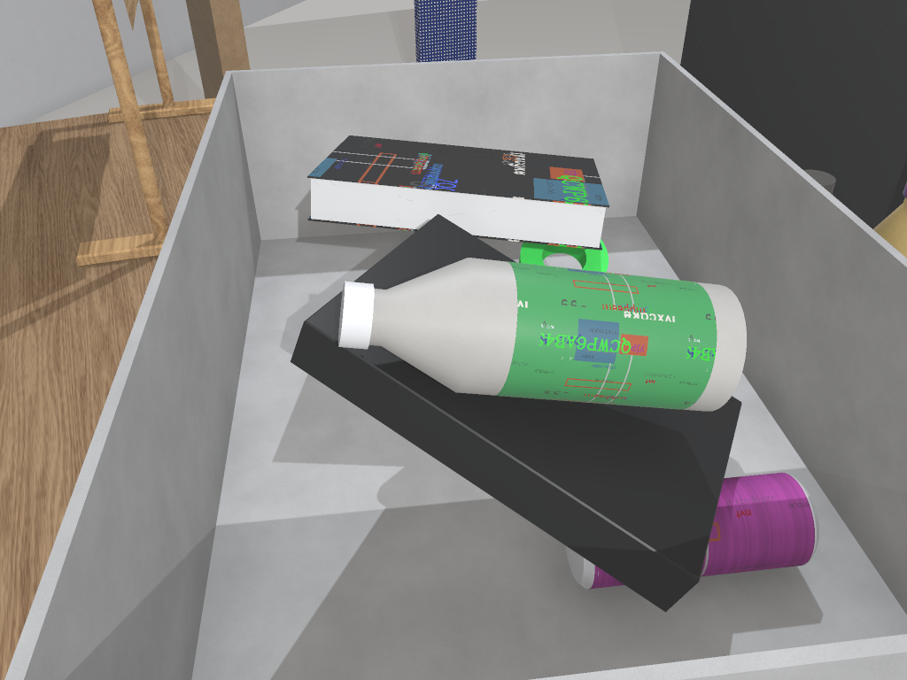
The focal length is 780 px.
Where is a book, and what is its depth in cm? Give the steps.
Pixel: (461, 191)
Edges: (308, 175), (609, 205)
Apparent span = √((609 − 308)² + (205 − 175)²) = 302 px
Actual span ≈ 20.0 cm
Depth = focal length × actual span ÷ apparent span = 780 × 20.0 ÷ 302 = 51.7 cm
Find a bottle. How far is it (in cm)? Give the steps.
Pixel: (557, 333)
Edges: (340, 315), (746, 347)
Apparent span = √((746 − 340)² + (347 − 315)²) = 407 px
Actual span ≈ 18.4 cm
Depth = focal length × actual span ÷ apparent span = 780 × 18.4 ÷ 407 = 35.3 cm
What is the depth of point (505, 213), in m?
0.518
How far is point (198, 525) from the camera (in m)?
0.443
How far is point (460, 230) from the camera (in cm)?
48.2
